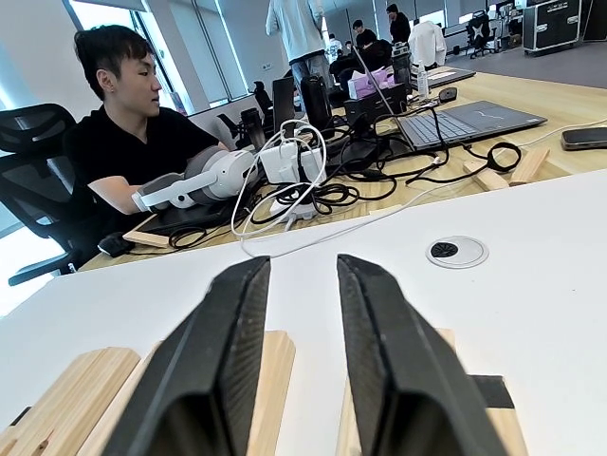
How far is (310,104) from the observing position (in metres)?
1.074

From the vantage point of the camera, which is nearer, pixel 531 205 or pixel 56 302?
pixel 531 205

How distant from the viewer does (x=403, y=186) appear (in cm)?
50.9

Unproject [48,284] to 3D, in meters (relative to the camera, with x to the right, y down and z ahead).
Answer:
(-0.515, 0.081, 0.582)

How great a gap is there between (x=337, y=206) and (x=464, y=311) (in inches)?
11.05

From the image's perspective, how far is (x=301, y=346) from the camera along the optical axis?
25.7 centimetres

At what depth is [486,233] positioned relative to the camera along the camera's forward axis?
0.321 m

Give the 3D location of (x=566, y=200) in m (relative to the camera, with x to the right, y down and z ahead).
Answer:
(0.299, -0.049, 0.325)

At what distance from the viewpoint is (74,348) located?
1.191 ft

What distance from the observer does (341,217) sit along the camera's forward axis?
0.483 m

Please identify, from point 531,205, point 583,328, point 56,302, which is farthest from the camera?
point 56,302

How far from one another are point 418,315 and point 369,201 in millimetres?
453

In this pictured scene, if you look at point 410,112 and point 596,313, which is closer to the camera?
point 596,313

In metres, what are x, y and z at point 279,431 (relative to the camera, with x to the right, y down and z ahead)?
(-0.016, 0.125, 0.192)

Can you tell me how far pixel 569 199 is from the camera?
32.6 centimetres

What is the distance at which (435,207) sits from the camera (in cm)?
39.7

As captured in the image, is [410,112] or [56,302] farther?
[410,112]

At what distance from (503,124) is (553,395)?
1.964 feet

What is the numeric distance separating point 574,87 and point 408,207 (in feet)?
2.219

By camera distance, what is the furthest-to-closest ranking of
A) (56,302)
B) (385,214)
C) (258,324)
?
(56,302) → (385,214) → (258,324)

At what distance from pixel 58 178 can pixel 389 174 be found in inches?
43.58

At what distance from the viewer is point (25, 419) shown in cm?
25.0
